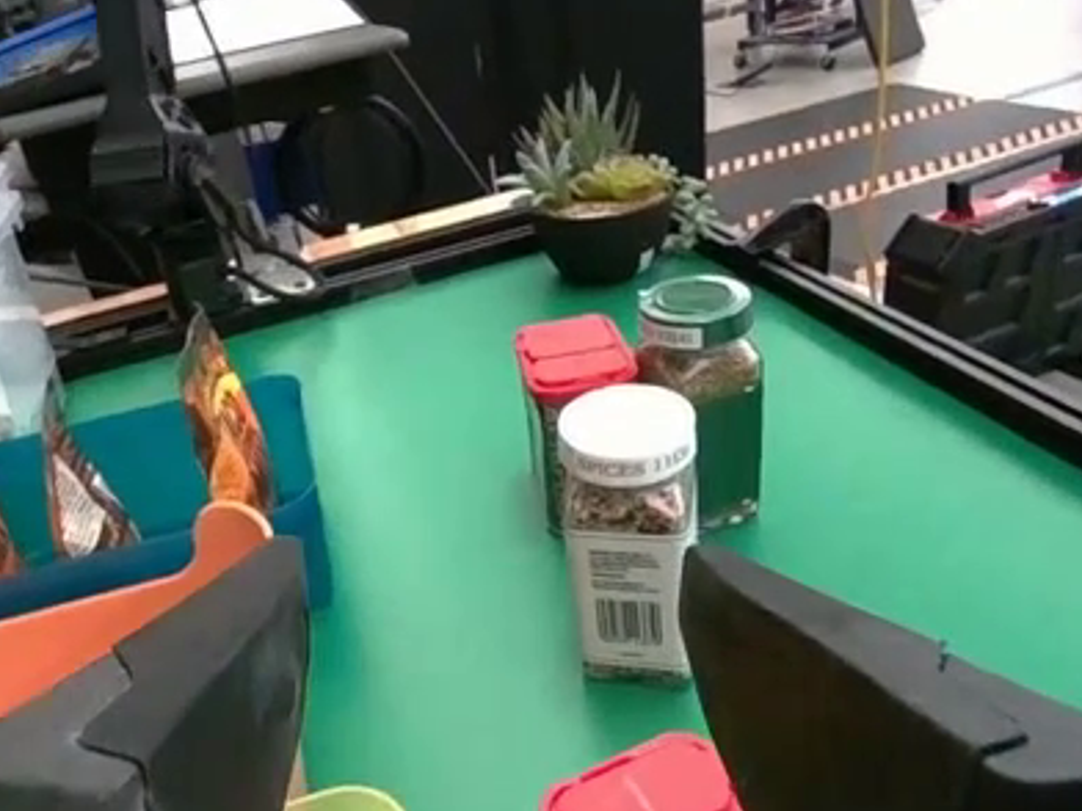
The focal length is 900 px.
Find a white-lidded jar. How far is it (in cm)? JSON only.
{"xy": [622, 420], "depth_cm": 29.7}
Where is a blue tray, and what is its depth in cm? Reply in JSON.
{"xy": [133, 442], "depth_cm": 47.1}
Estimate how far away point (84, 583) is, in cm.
35.7
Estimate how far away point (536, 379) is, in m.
0.387
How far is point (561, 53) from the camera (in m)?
2.338
